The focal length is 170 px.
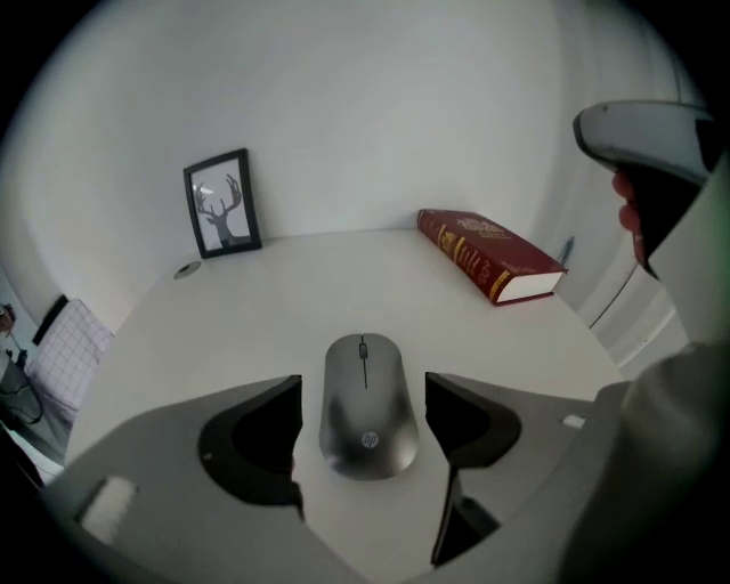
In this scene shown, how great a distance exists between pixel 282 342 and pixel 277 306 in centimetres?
5.6

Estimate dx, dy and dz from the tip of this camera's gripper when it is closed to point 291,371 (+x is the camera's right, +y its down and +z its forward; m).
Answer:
(-0.070, 0.015, 0.022)

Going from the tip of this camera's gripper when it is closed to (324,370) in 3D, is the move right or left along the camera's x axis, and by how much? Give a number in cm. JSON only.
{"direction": "left", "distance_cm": 4.2}

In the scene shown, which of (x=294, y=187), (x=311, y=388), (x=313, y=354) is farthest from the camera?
(x=294, y=187)

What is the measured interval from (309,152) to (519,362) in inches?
17.28

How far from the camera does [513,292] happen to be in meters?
0.178

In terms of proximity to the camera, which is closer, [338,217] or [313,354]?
[313,354]

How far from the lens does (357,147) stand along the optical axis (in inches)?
10.70

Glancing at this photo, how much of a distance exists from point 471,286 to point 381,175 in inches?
10.79

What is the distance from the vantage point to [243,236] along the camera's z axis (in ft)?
0.981

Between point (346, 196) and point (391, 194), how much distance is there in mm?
98

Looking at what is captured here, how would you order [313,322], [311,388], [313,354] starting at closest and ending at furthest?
[311,388] < [313,354] < [313,322]

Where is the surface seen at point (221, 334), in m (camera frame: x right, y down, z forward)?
(-0.160, 0.049, 0.157)

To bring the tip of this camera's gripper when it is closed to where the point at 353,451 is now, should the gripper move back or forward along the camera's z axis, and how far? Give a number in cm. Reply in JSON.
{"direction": "back", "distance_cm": 4.0}

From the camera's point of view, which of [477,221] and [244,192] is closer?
[244,192]

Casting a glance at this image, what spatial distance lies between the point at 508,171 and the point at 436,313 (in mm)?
463

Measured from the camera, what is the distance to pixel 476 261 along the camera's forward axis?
214 mm

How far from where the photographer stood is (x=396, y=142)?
0.272 metres

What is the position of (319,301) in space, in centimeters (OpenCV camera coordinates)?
(-5.3, 1.2, 19.9)

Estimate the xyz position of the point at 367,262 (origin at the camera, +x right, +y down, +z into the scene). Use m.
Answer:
(0.004, -0.044, 0.266)

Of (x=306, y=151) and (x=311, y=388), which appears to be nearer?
(x=311, y=388)

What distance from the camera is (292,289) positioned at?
218 millimetres

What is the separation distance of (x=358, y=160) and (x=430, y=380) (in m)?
0.369

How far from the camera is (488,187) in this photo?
0.341m

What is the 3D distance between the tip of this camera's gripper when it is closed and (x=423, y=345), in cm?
6.2

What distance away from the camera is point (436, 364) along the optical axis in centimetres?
13.5

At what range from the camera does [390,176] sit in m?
0.314
